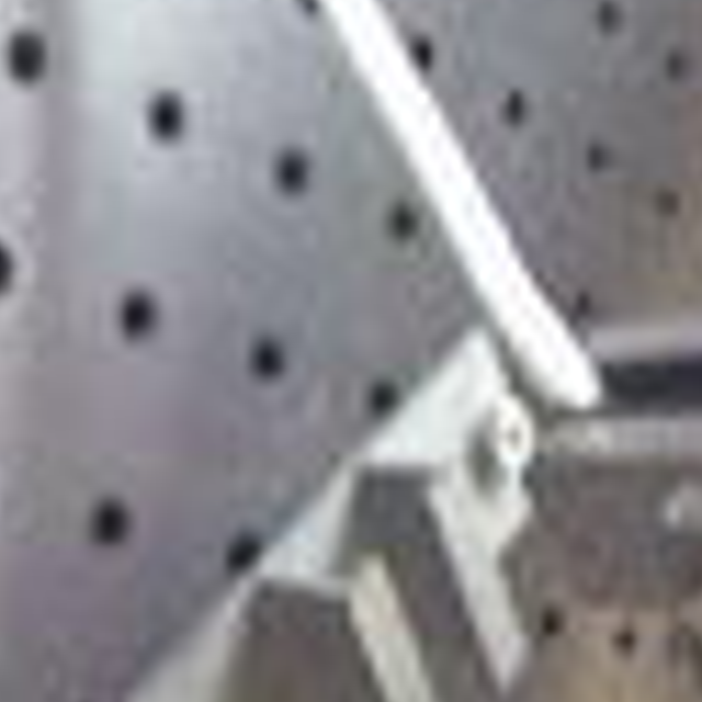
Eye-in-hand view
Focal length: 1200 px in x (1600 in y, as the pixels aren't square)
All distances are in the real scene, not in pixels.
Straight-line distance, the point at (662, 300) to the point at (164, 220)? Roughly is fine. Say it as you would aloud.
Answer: thirteen centimetres
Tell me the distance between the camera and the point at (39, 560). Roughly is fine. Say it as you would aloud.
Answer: eighteen centimetres
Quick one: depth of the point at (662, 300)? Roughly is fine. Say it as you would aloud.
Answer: twenty-seven centimetres
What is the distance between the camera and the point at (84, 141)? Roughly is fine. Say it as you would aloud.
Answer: eighteen centimetres
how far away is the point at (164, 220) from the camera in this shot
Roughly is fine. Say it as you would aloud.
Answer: nineteen centimetres
